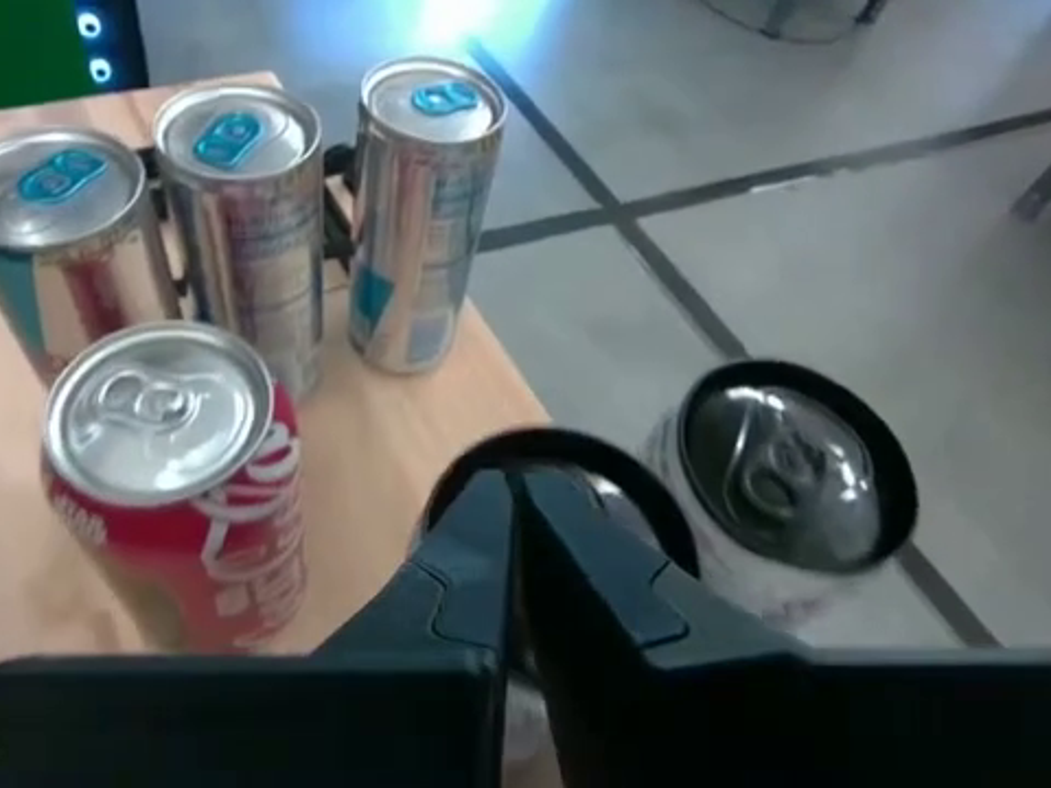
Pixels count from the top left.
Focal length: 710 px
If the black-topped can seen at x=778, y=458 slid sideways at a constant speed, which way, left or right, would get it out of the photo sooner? right
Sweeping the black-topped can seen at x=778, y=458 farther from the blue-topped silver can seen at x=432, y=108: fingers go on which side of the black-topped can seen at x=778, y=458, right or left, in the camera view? left
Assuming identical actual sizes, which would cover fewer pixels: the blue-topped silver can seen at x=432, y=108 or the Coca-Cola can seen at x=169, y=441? the blue-topped silver can
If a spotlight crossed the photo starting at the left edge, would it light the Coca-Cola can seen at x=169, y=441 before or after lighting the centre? before
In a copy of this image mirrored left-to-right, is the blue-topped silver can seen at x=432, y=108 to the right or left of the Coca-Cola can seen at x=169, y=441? left
